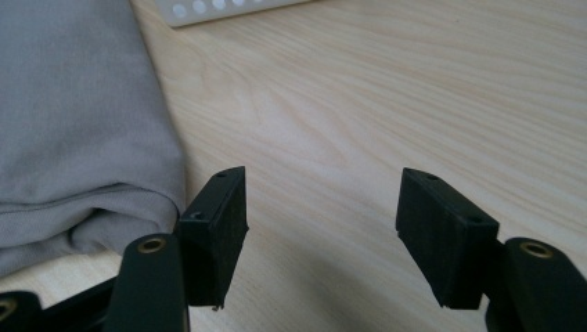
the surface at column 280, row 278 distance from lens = 133 millimeters
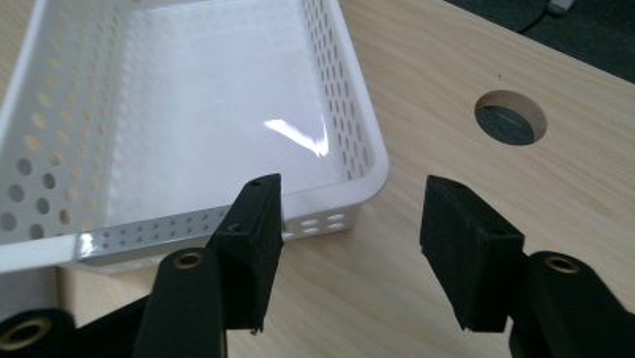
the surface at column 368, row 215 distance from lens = 212 millimeters
